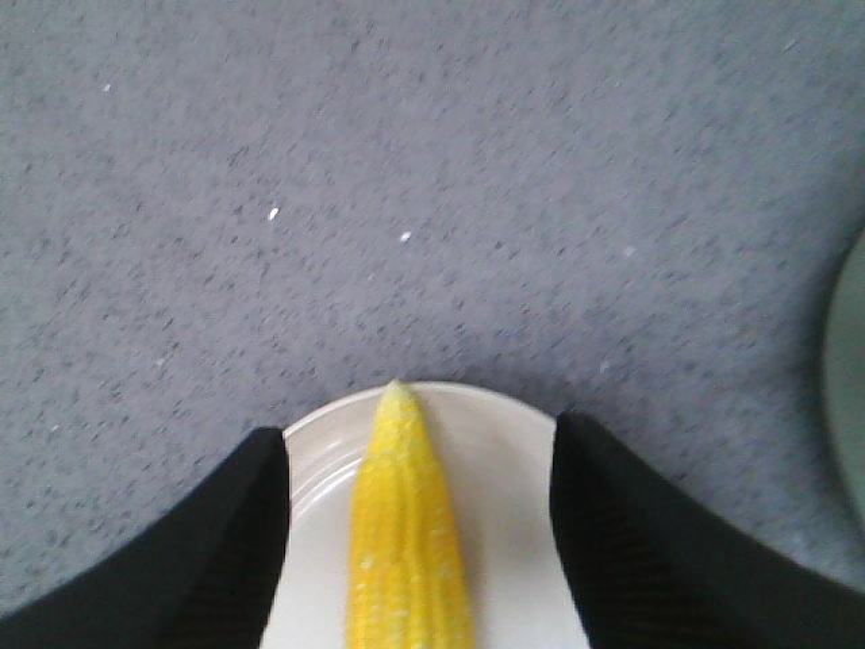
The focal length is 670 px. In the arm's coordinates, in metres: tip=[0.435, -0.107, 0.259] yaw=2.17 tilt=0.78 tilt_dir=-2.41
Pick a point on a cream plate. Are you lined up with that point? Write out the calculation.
Cream plate: at (507, 487)
Where the gripper would land, going straight down: (459, 524)
Gap right in the image ≈ 0.019 m
Gap up in the image ≈ 0.016 m
Image right, in the arm's axes = (cos(yaw), sin(yaw)) = (cos(2.17), sin(2.17)) = (-0.564, 0.826)
Image up, in the arm's axes = (-sin(yaw), cos(yaw)) = (-0.826, -0.564)
Move = gap right * image right + gap up * image up = 0.019 * (-0.564, 0.826) + 0.016 * (-0.826, -0.564) = (-0.024, 0.007) m
Target = tip + move = (0.435, -0.107) + (-0.024, 0.007) = (0.411, -0.100) m
Length of the move = sqrt((-0.024)^2 + 0.007^2) = 0.025 m
Lined up (within 0.02 m)? 0.025 >= 0.02, so no
